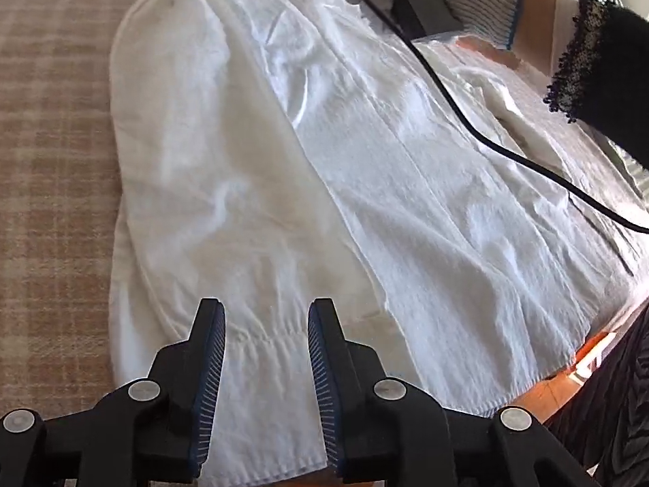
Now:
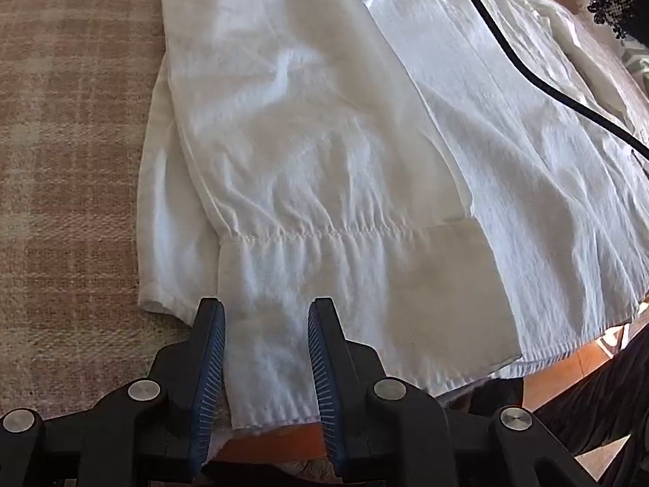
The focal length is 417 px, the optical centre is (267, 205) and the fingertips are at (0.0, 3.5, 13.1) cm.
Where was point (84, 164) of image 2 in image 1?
[65, 294]
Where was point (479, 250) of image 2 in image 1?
[394, 339]
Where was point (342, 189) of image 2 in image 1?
[272, 302]
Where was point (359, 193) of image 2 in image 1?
[286, 303]
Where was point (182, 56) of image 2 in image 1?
[137, 196]
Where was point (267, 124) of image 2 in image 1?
[209, 252]
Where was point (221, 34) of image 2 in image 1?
[168, 174]
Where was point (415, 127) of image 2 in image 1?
[337, 237]
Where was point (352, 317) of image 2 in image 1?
[286, 403]
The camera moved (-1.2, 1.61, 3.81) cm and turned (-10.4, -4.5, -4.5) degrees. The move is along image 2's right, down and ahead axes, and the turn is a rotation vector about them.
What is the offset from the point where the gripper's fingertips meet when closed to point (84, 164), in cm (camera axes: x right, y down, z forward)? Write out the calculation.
In image 1: (65, 294)
Lens distortion: too large to triangulate
Depth ≈ 13.4 cm
Right of the camera ≈ -6.3 cm
Down from the camera ≈ -1.4 cm
From the fingertips = (right, down, depth) - fingertips = (-6.3, -1.4, 13.4) - (0.0, 3.5, 13.1) = (-6.3, -4.9, 0.3) cm
Between the fingers? no
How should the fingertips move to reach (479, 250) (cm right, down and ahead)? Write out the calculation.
In image 1: (394, 339)
Lens distortion: too large to triangulate
Depth ≈ 14.6 cm
Right of the camera ≈ 8.2 cm
Down from the camera ≈ 1.8 cm
From the fingertips = (right, down, depth) - fingertips = (8.2, 1.8, 14.6) - (0.0, 3.5, 13.1) = (8.2, -1.7, 1.5) cm
Between the fingers? no
